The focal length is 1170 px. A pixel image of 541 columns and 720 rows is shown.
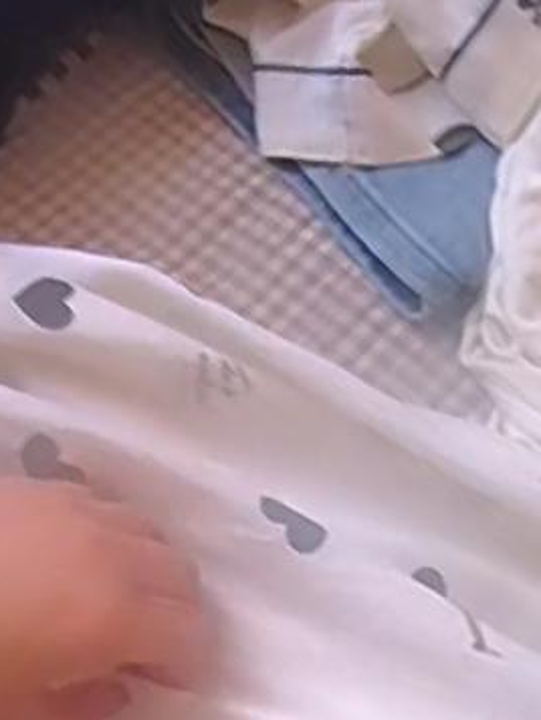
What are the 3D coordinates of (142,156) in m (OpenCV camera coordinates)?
(-0.055, -0.088, 0.500)

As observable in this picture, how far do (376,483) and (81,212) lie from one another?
0.177 m

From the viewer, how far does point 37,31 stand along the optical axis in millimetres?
498

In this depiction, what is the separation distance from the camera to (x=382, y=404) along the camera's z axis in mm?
393

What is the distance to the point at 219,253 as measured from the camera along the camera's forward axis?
47.3 cm

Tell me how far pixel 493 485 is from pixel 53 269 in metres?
0.172

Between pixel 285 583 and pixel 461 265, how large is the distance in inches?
5.57

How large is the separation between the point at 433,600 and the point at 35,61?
28.8 centimetres

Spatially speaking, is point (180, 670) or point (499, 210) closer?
point (180, 670)

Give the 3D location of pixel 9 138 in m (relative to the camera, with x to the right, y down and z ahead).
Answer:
(-0.112, -0.096, 0.500)

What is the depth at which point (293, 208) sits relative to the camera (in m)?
0.481

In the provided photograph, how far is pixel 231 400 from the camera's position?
0.410 meters

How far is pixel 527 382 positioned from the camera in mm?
417

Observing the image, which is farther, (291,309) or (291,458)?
(291,309)

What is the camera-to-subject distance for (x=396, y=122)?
1.522ft

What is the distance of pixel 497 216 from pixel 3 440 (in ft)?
0.665

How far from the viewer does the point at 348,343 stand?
452mm

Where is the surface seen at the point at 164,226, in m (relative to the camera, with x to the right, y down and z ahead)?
(-0.044, -0.055, 0.482)

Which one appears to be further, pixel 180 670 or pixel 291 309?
pixel 291 309

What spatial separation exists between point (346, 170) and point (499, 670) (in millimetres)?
211

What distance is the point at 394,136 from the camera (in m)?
0.465
